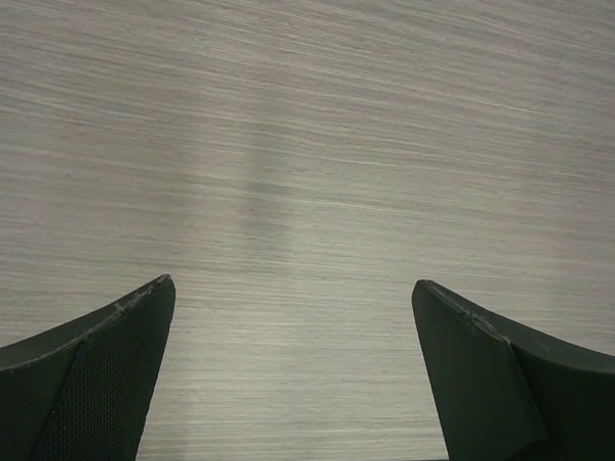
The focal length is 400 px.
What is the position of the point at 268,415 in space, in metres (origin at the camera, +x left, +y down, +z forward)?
(0.032, 0.153, 0.327)

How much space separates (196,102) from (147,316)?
21.8cm

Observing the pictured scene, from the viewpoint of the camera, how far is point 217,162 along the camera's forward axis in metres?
0.30

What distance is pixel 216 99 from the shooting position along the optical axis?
0.988 feet

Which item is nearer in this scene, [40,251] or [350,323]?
[40,251]

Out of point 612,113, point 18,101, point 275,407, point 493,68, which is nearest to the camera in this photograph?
point 18,101

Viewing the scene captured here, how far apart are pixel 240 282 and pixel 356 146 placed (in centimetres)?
14.4

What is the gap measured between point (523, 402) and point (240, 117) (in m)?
0.28

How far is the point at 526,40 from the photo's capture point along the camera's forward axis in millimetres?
359

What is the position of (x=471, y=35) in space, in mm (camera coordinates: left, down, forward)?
(-142, -169, 346)

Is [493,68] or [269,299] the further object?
[493,68]

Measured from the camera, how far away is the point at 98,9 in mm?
279

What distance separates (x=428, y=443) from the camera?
364mm

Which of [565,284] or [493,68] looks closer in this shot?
[493,68]

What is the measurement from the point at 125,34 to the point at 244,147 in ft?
0.37

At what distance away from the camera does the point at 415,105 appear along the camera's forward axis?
1.111ft

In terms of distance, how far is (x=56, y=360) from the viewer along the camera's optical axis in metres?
0.07

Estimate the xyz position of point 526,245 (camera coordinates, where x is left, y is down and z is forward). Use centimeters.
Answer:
(-20.6, 1.4, 37.4)

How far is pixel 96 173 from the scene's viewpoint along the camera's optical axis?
0.936ft

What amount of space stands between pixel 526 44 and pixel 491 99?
0.06 metres

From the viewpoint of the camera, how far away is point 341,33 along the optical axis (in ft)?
1.05

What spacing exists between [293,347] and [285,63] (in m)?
0.23

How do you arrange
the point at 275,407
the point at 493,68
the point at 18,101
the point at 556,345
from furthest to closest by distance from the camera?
1. the point at 493,68
2. the point at 275,407
3. the point at 18,101
4. the point at 556,345
